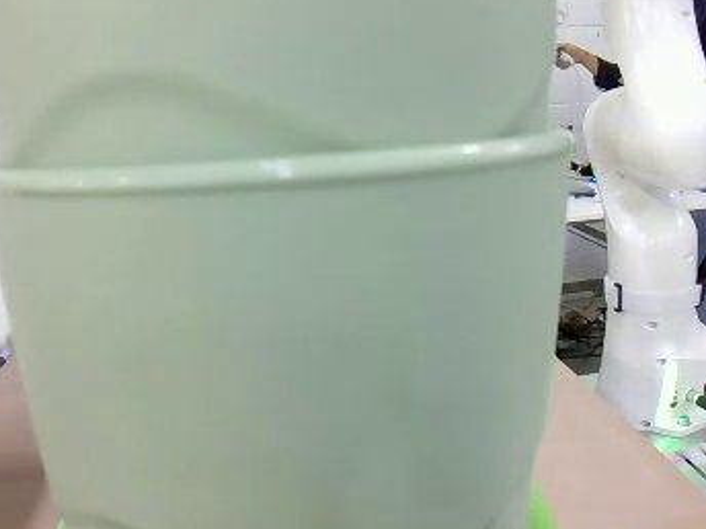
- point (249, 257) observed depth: 0.064 meters
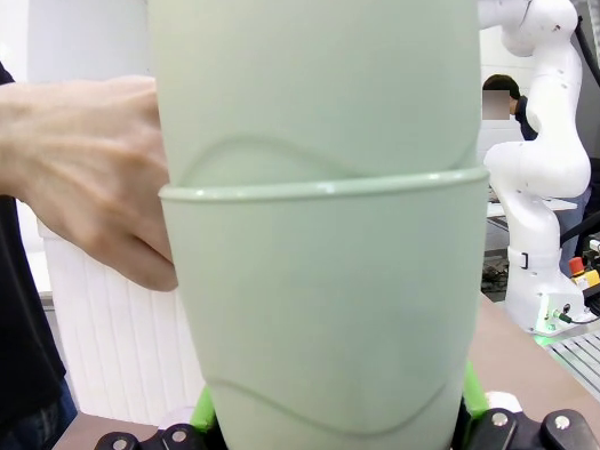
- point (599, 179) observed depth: 2.522 meters
